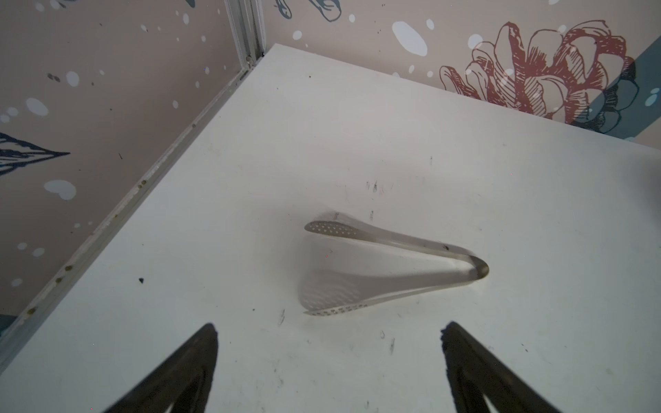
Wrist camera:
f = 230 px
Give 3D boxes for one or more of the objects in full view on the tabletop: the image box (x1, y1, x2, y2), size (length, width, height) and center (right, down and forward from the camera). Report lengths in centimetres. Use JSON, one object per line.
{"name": "metal tongs", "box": [299, 213, 489, 316], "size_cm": [18.5, 8.8, 1.7], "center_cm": [6.0, 4.0, 23.4]}

